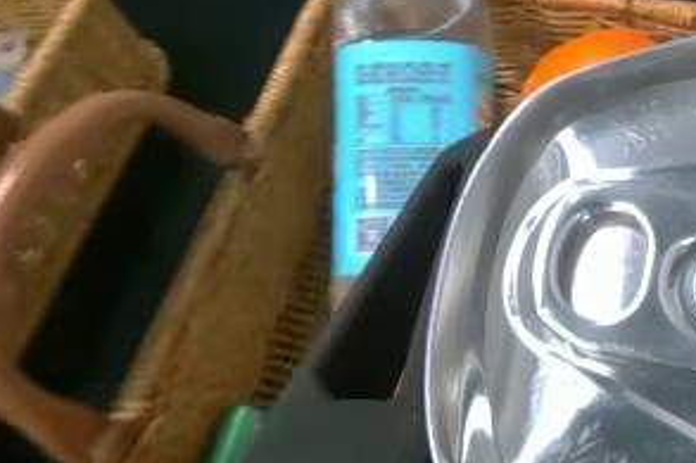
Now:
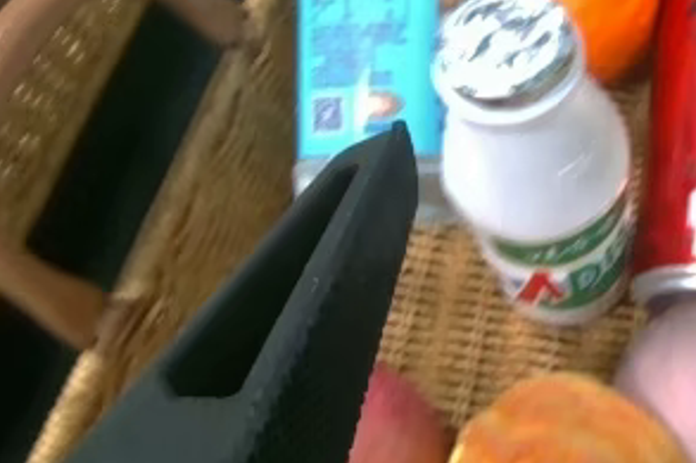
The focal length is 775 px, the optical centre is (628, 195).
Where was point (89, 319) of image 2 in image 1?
[83, 440]
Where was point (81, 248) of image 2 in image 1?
[77, 368]
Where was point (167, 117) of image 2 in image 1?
[165, 229]
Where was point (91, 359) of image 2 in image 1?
out of view
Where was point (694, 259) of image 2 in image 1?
hidden
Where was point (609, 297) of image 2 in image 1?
hidden
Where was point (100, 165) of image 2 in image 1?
[98, 277]
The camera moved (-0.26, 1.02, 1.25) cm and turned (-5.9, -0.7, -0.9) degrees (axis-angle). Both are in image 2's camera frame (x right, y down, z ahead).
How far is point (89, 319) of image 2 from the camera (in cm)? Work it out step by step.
Match in image 1: (83, 440)
Lens distortion: too large to triangulate
Depth by eye ≈ 21.9 cm
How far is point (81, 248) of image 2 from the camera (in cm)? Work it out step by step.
Match in image 1: (77, 368)
Lens distortion: too large to triangulate
Depth by eye ≈ 30.9 cm
